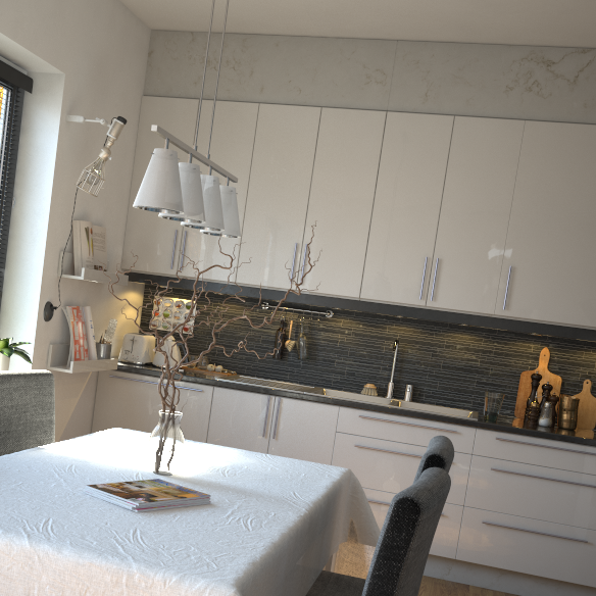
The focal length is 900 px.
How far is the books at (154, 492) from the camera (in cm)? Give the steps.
Endpoints: (85, 488), (209, 502)
Physical size ≈ 32.4 cm
Apparent size = √((209 − 85)² + (502 − 488)²) = 125 px
Distance = focal length × physical size / apparent size = 900 × 32.4 / 125 = 233.3 cm
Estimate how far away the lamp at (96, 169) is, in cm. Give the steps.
Endpoints: (121, 116), (86, 192)
Physical size ≈ 41.0 cm
Apparent size = √((121 − 86)² + (192 − 116)²) = 84 px
Distance = focal length × physical size / apparent size = 900 × 41.0 / 84 = 439.3 cm
